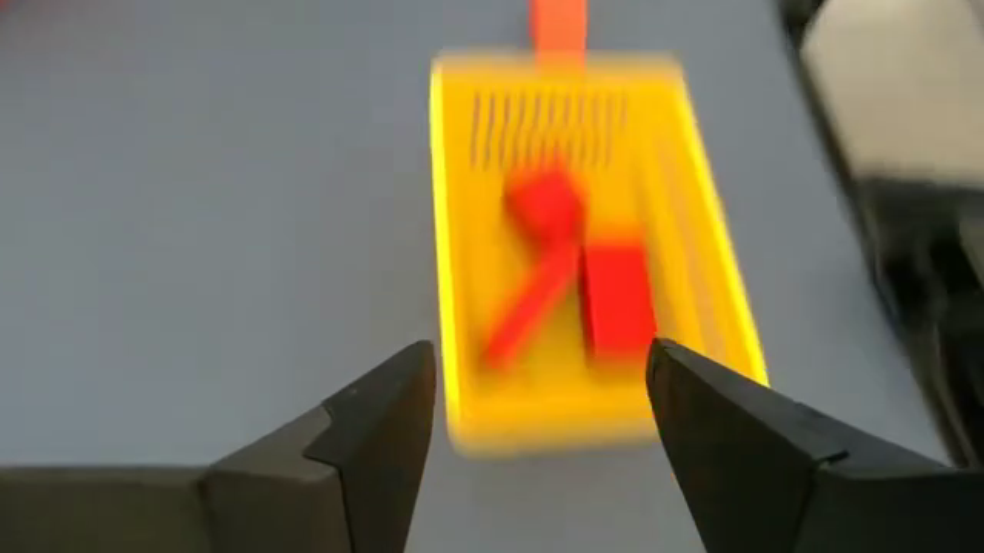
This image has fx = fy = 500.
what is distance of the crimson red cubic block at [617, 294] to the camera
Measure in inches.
8.9 in
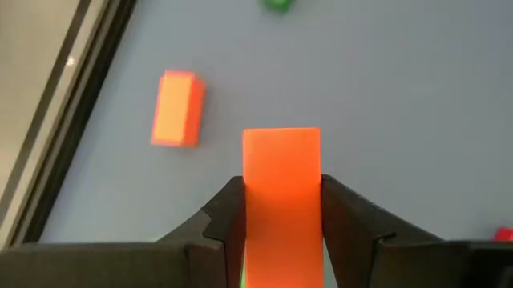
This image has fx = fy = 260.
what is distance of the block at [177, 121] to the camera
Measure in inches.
8.9 in
